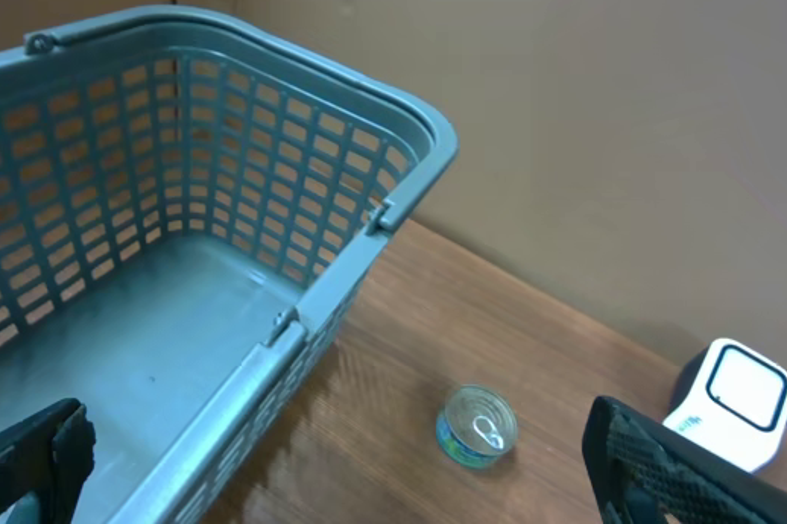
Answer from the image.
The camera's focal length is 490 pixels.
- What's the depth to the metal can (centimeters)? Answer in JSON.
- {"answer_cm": 48.9}
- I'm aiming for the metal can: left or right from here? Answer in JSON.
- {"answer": "right"}
